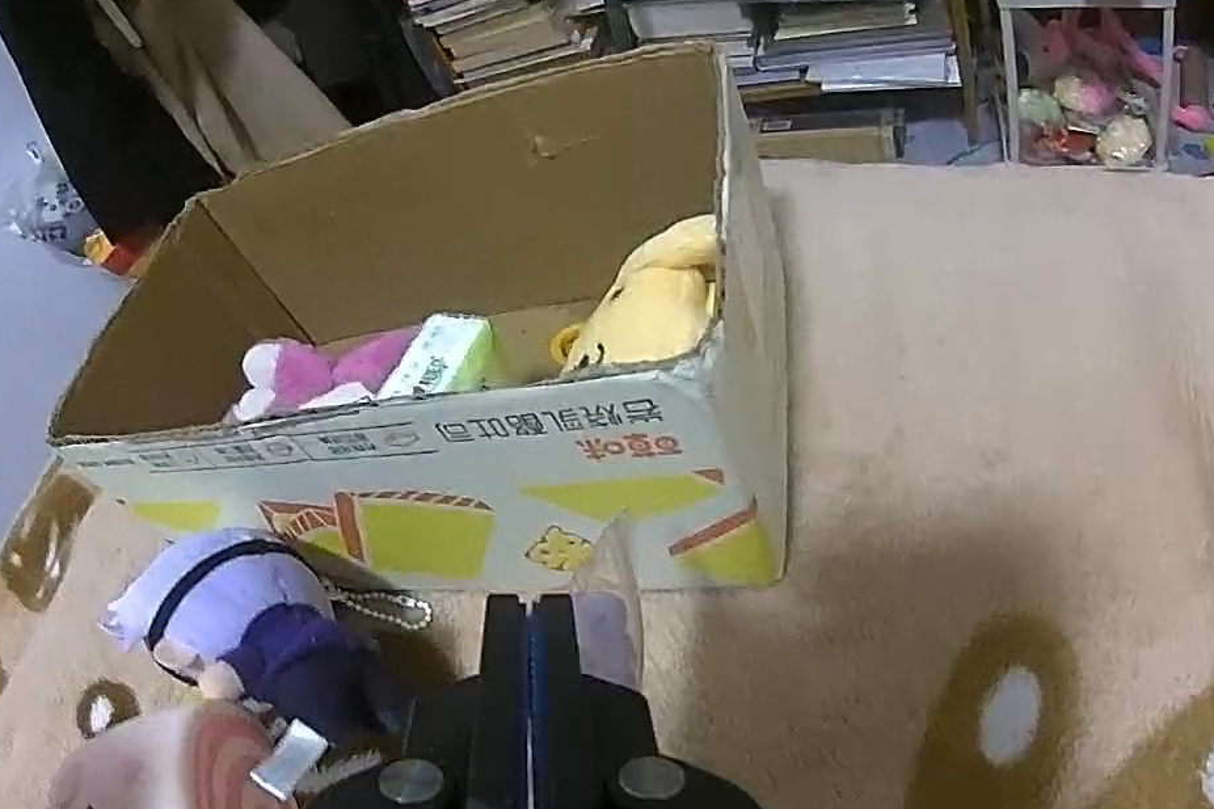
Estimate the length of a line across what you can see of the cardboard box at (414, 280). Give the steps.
Real span ~ 17.7 cm
Opposite edges: (410, 111), (423, 586)
Apparent span = sqrt((423 - 410)**2 + (586 - 111)**2) = 475 px
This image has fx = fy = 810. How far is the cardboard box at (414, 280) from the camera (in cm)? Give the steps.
Depth = focal length * real span / apparent span = 810 * 17.7 / 475 = 30.2 cm
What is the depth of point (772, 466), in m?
0.232
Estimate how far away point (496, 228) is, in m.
0.329
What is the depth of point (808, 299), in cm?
30.9
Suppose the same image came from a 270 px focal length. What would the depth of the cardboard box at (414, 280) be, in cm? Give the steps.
Depth = focal length * real span / apparent span = 270 * 17.7 / 475 = 10.1 cm
